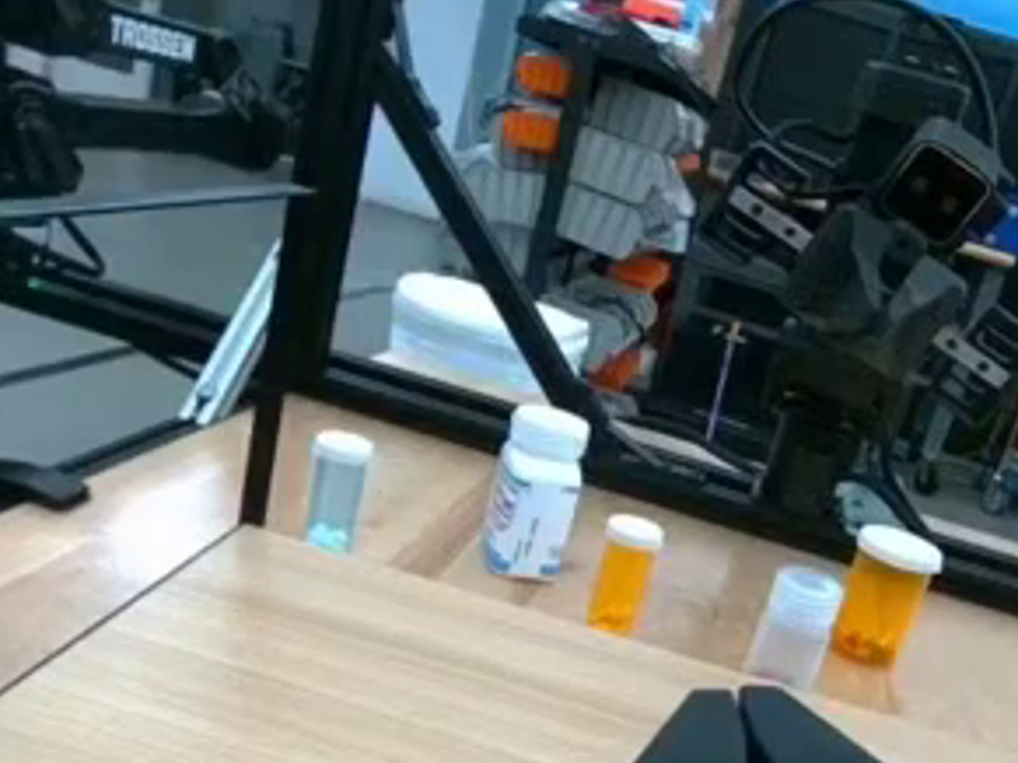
> The white bottle at (540, 477) width (millimetres)?
44 millimetres.
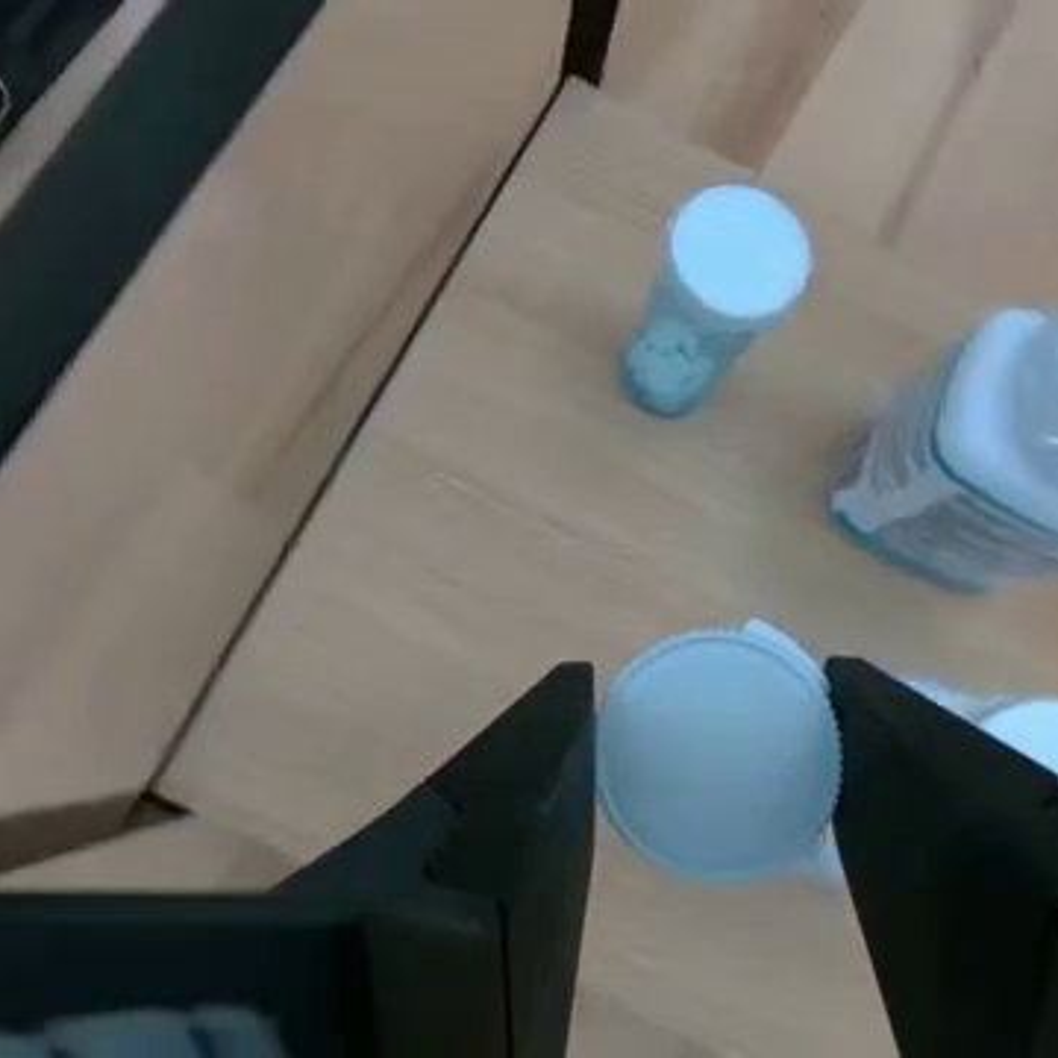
> The small pale blue bottle width (millimetres)?
23 millimetres.
